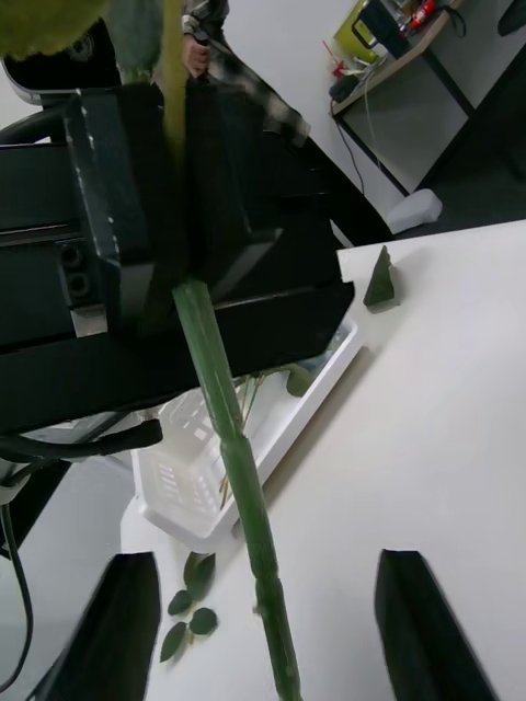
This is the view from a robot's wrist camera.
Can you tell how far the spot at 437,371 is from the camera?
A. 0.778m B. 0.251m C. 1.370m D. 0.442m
D

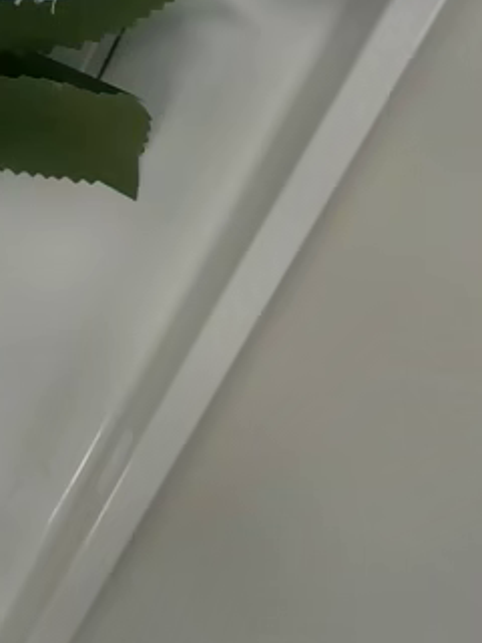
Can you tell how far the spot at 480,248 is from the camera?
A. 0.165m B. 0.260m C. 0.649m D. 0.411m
B

